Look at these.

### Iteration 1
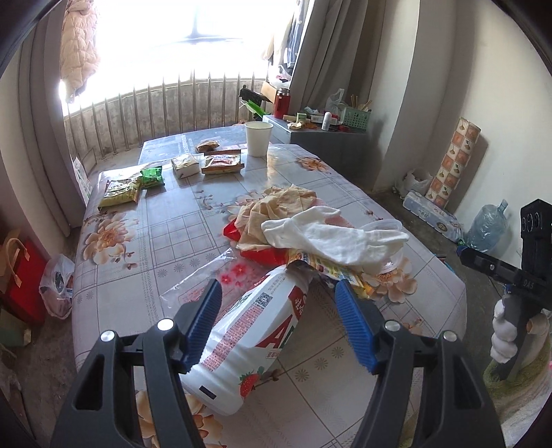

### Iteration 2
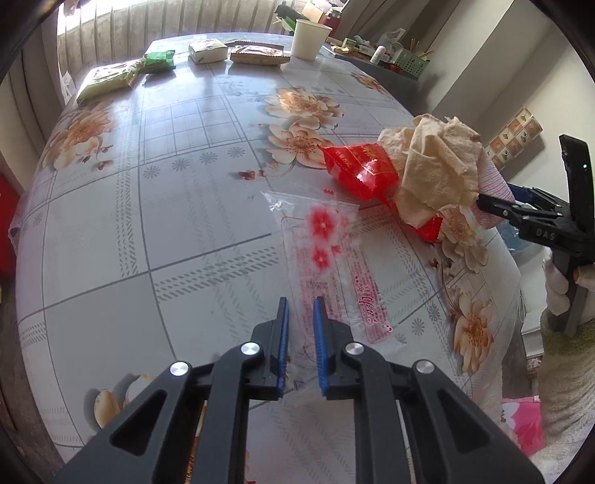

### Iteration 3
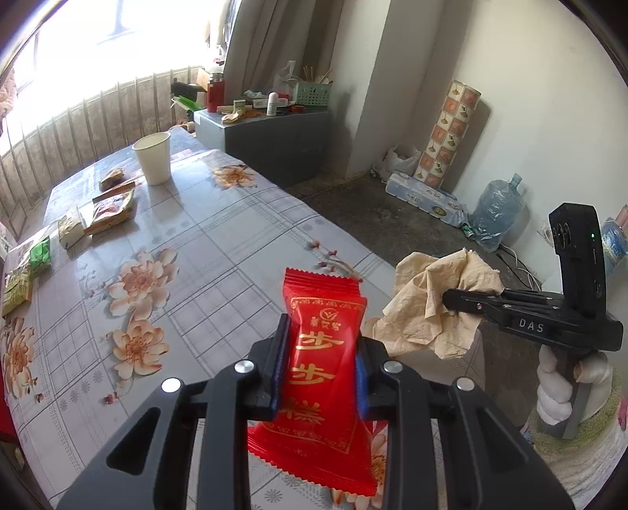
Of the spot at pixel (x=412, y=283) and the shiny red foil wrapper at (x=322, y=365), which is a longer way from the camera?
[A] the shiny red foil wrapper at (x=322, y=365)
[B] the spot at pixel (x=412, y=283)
B
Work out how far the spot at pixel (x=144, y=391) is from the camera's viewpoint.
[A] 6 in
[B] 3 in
A
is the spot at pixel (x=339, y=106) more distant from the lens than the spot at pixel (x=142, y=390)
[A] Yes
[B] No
A
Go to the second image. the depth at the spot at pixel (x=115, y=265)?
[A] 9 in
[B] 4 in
B
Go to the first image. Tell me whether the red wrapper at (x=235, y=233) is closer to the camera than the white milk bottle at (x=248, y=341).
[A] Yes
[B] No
B
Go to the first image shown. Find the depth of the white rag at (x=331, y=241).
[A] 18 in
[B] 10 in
B
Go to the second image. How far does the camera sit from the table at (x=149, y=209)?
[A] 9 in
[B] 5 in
B
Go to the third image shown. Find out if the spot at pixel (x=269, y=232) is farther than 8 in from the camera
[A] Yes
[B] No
A
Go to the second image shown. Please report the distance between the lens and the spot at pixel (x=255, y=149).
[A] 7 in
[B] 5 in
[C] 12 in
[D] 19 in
A
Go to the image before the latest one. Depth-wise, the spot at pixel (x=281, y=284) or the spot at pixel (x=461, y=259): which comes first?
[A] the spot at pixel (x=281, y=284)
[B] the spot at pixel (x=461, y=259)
A
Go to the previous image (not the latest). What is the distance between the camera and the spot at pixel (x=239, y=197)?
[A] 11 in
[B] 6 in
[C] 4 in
B
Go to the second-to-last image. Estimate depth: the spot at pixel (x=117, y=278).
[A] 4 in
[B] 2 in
A
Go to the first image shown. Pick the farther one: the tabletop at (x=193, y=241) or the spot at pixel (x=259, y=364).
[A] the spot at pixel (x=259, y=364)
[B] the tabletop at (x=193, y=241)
B
